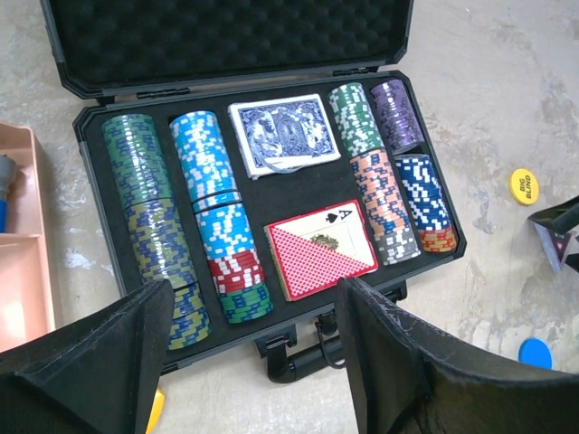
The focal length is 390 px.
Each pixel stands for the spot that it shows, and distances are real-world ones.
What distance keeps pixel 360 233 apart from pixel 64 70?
0.873 feet

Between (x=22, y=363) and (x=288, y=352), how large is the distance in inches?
12.04

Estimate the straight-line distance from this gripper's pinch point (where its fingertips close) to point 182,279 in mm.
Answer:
146

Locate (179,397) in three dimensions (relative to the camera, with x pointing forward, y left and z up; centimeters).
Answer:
(32.0, 9.3, -15.2)

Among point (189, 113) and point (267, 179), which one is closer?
point (189, 113)

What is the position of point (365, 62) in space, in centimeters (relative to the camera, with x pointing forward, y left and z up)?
(39.7, -7.7, 15.6)

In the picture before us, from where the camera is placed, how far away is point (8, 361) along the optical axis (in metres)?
0.069

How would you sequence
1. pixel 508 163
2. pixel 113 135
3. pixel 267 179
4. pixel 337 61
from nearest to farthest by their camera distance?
1. pixel 113 135
2. pixel 267 179
3. pixel 337 61
4. pixel 508 163

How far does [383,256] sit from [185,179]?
18.9 cm

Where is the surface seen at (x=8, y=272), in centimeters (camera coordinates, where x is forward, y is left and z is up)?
(27.2, 20.4, -4.0)

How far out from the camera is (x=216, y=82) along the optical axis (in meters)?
0.331

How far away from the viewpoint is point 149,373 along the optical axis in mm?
119

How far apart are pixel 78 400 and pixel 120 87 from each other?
0.276 m

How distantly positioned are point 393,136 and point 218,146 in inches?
7.08

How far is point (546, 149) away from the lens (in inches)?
22.55

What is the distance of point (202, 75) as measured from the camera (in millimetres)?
337

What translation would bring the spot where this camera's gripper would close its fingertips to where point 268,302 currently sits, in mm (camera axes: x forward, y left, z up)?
(154, 4, -40)

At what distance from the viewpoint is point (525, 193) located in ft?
1.734

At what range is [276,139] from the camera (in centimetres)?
33.5

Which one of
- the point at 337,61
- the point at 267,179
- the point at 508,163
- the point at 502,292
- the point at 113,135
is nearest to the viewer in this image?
the point at 113,135

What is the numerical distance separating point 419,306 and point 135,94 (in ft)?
1.165

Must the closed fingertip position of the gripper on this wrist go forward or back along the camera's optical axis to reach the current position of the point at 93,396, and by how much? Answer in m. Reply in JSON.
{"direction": "back", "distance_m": 0.065}

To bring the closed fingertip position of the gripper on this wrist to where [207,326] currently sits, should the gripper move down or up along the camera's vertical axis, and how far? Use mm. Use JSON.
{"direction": "down", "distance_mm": 54}

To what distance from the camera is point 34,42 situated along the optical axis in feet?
1.084

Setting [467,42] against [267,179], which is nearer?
[267,179]

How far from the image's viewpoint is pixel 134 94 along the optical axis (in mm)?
309

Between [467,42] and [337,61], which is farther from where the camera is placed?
[467,42]
